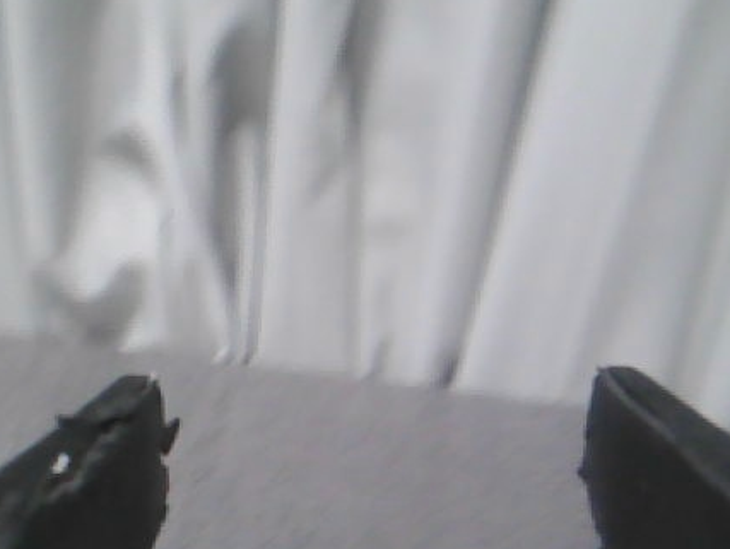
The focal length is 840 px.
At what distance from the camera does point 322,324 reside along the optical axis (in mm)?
641

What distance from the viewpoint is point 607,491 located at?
10.5 cm

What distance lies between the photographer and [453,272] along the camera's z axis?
2.019ft

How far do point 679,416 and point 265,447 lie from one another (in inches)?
19.09

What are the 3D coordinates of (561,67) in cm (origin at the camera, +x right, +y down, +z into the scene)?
(12.8, -13.5, 54.1)

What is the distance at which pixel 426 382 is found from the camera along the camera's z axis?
0.65 metres

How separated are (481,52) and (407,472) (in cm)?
27.5

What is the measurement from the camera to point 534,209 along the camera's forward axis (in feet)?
1.91

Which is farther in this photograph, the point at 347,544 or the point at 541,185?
the point at 541,185

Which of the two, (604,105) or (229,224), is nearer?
(604,105)

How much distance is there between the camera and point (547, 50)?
544mm

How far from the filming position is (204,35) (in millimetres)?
562

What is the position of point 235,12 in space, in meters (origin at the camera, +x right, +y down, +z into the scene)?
(-0.087, -0.174, 0.555)

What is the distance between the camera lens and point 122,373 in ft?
2.06

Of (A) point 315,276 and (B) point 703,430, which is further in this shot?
(A) point 315,276

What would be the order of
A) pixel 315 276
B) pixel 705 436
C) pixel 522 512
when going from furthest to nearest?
1. pixel 315 276
2. pixel 522 512
3. pixel 705 436

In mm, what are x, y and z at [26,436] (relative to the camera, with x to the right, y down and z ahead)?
(-215, 103, 548)

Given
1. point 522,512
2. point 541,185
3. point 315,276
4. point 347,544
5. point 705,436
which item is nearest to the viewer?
point 705,436

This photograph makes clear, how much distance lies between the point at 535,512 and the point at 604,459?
1.462ft

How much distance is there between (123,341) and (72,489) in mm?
601

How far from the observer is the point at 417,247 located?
2.024 feet

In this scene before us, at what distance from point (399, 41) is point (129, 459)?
0.51 metres

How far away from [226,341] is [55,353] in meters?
0.13
